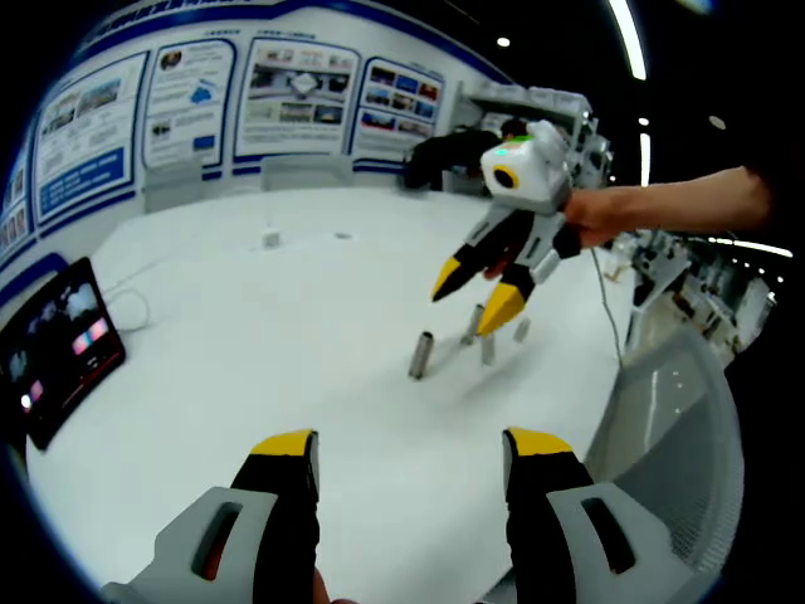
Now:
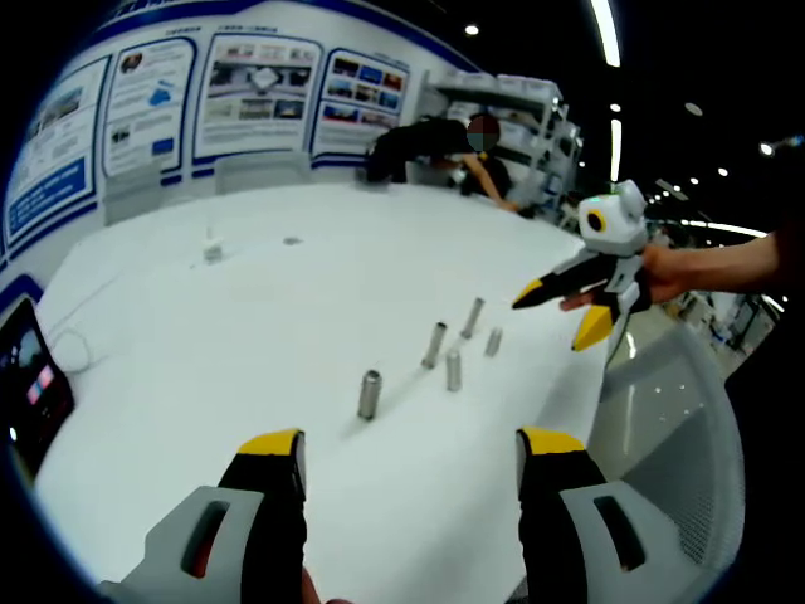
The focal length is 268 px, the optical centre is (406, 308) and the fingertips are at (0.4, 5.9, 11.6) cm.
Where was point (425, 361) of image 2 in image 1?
[465, 339]
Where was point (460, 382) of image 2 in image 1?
[494, 359]
